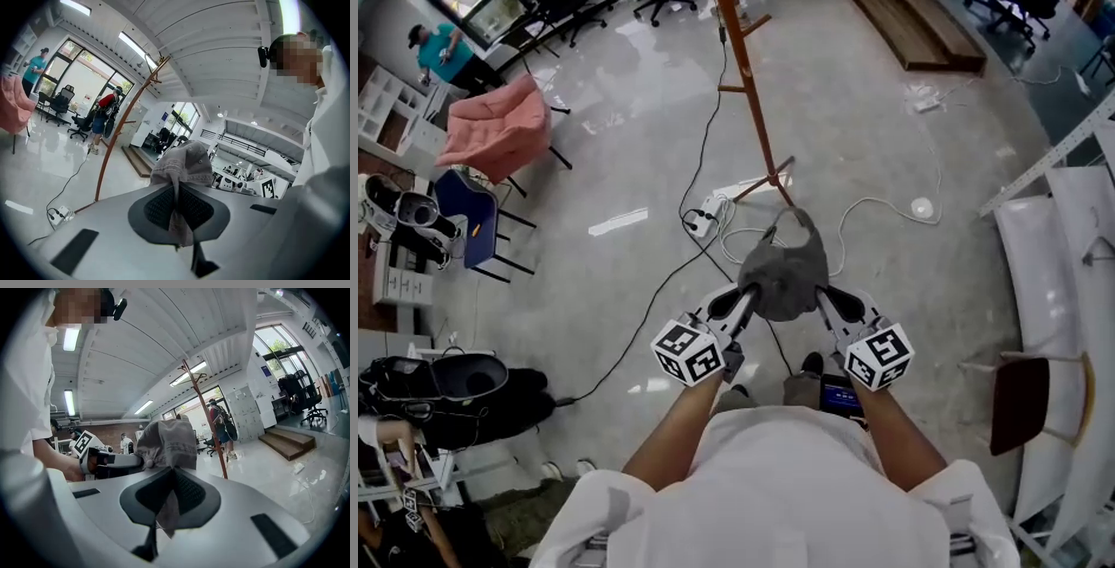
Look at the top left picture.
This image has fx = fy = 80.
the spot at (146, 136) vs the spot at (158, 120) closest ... the spot at (146, 136)
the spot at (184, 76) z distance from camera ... 2.0 metres
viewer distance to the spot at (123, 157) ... 2.3 metres
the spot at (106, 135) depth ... 1.6 metres
